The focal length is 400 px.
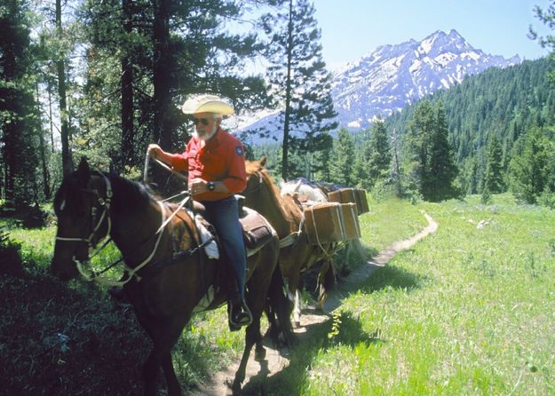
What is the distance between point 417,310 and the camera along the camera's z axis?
8984mm

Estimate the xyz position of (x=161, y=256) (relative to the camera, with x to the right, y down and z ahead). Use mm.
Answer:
(-1265, 633, 4359)

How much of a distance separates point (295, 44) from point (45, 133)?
60.0ft

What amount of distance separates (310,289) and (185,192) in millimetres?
7092

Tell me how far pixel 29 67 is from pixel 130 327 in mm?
8726

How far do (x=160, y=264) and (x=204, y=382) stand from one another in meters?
2.50

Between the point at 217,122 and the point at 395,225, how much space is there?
22.6 meters

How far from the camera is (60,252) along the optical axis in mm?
3557

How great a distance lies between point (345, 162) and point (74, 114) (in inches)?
2503

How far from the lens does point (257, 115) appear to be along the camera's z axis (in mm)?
15750

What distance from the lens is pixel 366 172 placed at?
239 ft

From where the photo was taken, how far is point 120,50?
11.9m

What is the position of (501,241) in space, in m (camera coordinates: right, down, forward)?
(11.28, 2.22, 20.20)

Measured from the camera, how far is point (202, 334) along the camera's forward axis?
707cm

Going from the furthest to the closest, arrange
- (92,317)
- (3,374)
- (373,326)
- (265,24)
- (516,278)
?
1. (265,24)
2. (516,278)
3. (373,326)
4. (92,317)
5. (3,374)

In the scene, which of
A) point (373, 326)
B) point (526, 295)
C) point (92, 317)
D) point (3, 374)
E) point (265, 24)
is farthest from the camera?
point (265, 24)

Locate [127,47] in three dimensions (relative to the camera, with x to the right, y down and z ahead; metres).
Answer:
(-4.40, -4.41, 11.74)

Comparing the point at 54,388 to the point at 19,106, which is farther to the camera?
the point at 19,106

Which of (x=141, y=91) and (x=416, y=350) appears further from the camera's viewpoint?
(x=141, y=91)

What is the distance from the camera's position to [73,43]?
12836 mm

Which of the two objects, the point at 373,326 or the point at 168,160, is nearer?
the point at 168,160

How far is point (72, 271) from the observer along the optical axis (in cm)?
361

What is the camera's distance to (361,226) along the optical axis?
961 inches
